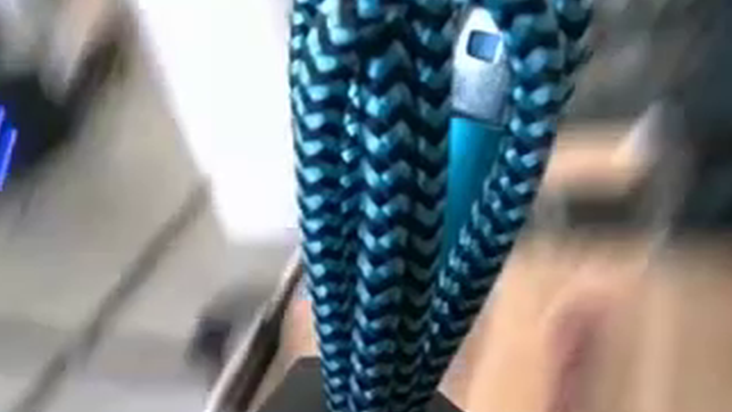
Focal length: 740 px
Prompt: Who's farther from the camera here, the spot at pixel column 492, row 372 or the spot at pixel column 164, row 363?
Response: spot at pixel column 164, row 363

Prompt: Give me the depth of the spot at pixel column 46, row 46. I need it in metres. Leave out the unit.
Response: 3.64

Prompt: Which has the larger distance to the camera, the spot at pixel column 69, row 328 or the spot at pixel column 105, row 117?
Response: spot at pixel column 105, row 117

